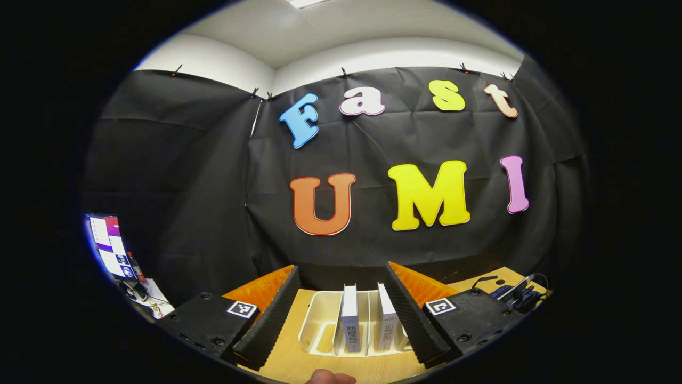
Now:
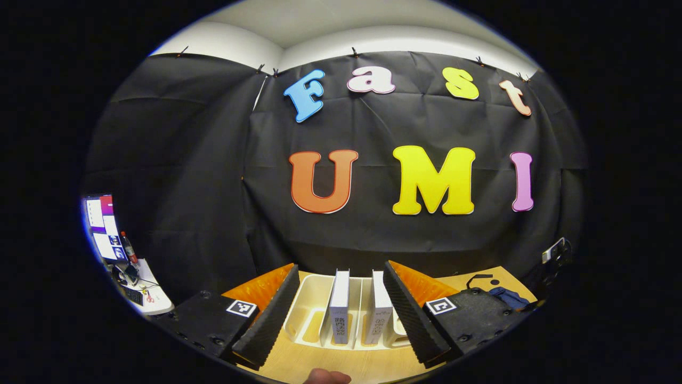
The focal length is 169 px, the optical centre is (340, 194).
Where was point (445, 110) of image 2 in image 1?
[433, 125]
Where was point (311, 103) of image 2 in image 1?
[307, 129]
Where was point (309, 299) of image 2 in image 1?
[320, 314]
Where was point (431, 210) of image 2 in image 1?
[429, 223]
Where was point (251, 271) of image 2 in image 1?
hidden
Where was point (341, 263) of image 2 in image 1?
[348, 279]
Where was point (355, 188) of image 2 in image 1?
[354, 209]
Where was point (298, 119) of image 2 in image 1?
[295, 145]
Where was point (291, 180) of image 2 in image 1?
[293, 205]
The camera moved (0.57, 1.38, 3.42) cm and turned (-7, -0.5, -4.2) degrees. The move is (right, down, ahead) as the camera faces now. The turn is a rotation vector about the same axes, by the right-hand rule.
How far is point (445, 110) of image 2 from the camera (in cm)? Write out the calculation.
In image 1: (433, 125)
Lens distortion: too large to triangulate
Estimated depth: about 48.7 cm
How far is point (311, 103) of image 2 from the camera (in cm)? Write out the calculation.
In image 1: (307, 129)
Lens distortion: too large to triangulate
Estimated depth: about 64.7 cm
